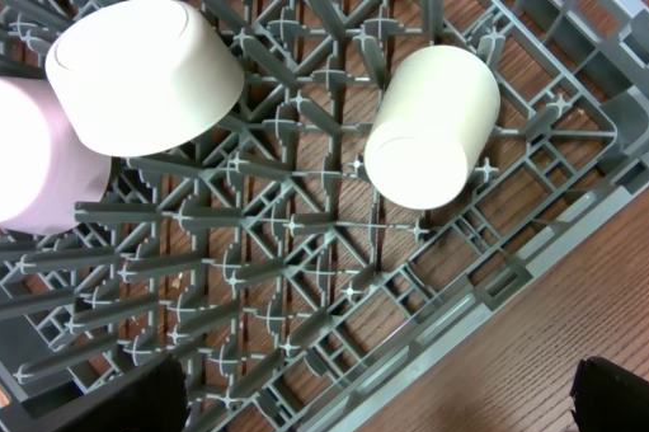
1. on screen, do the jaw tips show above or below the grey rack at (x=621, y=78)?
Below.
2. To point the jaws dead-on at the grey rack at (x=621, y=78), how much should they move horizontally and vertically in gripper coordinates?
15.2 centimetres right, 4.9 centimetres up.
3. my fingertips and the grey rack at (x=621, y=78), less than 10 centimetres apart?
No.
